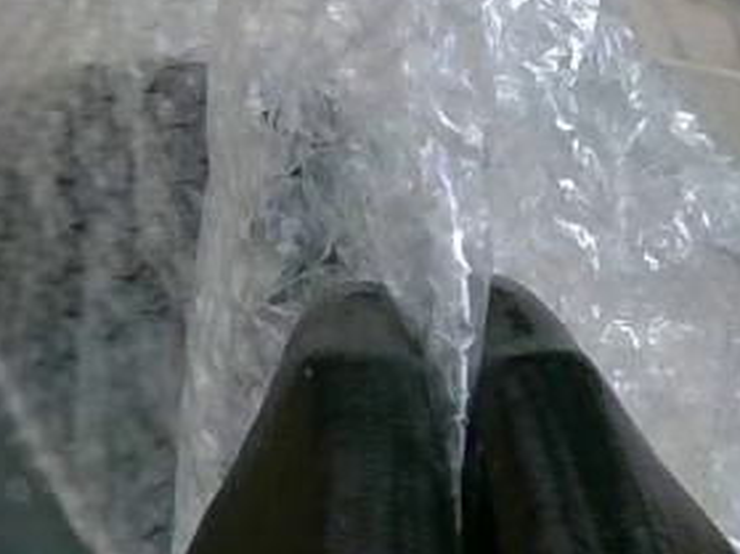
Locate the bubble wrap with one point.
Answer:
(351, 54)

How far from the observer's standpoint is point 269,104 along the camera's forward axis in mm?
125

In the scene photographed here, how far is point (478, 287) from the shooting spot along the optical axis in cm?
8.6

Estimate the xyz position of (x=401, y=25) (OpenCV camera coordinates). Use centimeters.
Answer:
(0.3, -2.6, 11.2)

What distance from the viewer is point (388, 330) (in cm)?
7.7

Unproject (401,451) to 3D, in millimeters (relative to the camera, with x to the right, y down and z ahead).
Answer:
(2, 11, 67)

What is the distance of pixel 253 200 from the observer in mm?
122

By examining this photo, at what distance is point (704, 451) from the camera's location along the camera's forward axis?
5.09 inches

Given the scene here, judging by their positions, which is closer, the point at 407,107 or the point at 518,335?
the point at 518,335

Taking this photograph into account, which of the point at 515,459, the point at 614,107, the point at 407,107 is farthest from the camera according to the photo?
the point at 614,107

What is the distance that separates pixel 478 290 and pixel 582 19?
0.06m

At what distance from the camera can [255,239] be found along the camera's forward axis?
0.12 metres

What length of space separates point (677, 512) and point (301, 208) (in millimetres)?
59

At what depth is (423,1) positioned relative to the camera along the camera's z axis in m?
0.11

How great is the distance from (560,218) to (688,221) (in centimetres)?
2.3

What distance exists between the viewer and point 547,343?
7.7 cm

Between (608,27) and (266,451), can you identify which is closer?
(266,451)
